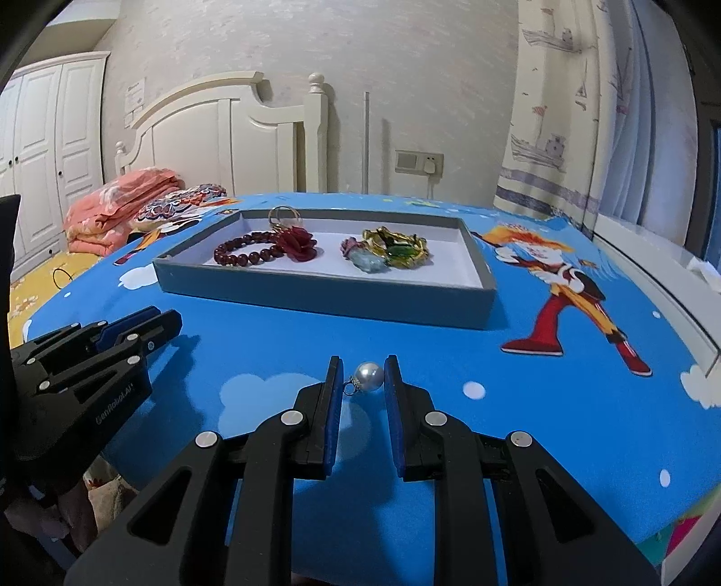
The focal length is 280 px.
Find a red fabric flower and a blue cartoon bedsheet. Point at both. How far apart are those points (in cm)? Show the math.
Red fabric flower: pixel (296, 240), depth ≈ 26.4 cm
Blue cartoon bedsheet: pixel (577, 361), depth ≈ 14.9 cm
Difference across the image ≈ 23.7 cm
Depth difference = 26.4 − 14.9 = 11.5 cm
Straight-line distance = √(difference across the image² + depth difference²) = √(23.7² + 11.5²) = 26.3 cm
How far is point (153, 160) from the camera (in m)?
1.098
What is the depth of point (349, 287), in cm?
17.8
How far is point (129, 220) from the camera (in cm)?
84.2
